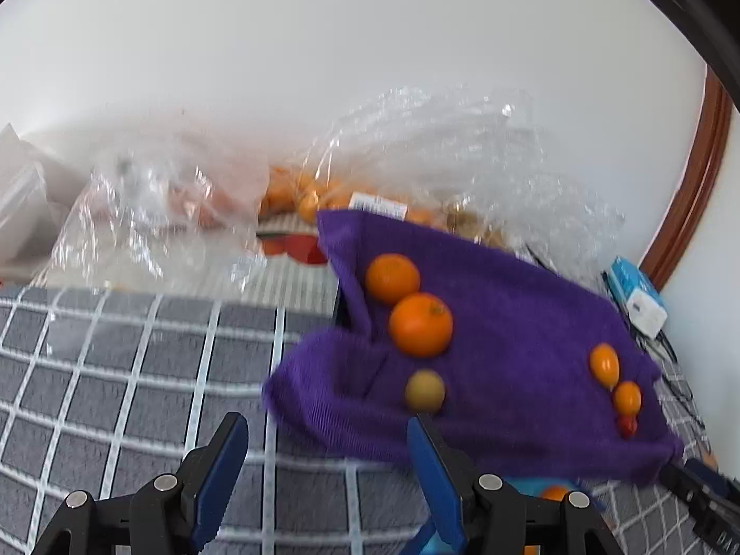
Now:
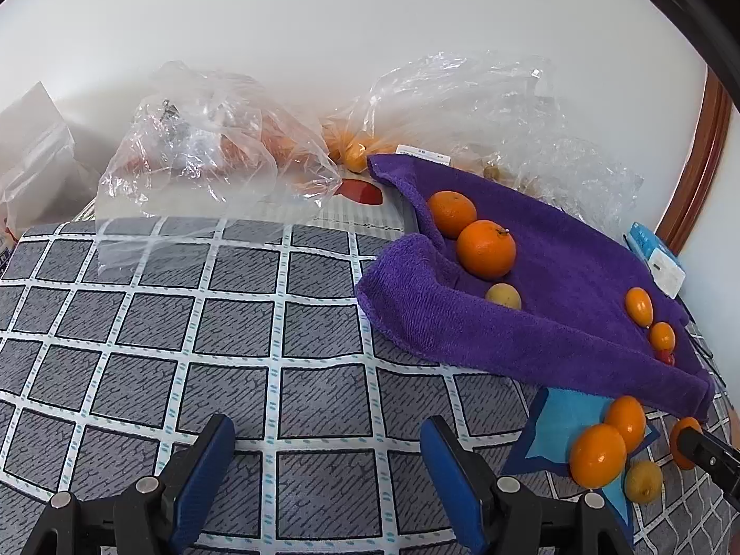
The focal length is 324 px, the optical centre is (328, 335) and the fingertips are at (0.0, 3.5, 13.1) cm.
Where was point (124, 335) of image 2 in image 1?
[71, 413]
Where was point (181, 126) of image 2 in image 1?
[130, 187]
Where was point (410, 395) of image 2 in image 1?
[307, 491]
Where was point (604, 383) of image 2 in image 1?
[535, 469]
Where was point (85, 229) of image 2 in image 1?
[42, 298]
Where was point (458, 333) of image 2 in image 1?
[357, 438]
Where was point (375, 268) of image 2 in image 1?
[285, 364]
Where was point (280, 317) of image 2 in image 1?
[198, 408]
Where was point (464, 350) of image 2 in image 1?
[369, 449]
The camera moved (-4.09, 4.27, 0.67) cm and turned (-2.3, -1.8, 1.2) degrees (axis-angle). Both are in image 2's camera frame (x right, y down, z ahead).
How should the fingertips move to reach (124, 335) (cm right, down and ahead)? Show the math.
In image 1: (71, 413)
Lens distortion: too large to triangulate
Depth ≈ 13.7 cm
Right of the camera ≈ -10.1 cm
Down from the camera ≈ 0.0 cm
Offset = (right, down, depth) − fingertips = (-10.1, 0.0, 13.7) − (0.0, 3.5, 13.1) = (-10.1, -3.5, 0.6) cm
Between the fingers? no
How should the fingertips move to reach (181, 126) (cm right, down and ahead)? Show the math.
In image 1: (130, 187)
Lens distortion: too large to triangulate
Depth ≈ 19.9 cm
Right of the camera ≈ -11.7 cm
Down from the camera ≈ -16.6 cm
Offset = (right, down, depth) − fingertips = (-11.7, -16.6, 19.9) − (0.0, 3.5, 13.1) = (-11.7, -20.1, 6.8) cm
Between the fingers? no
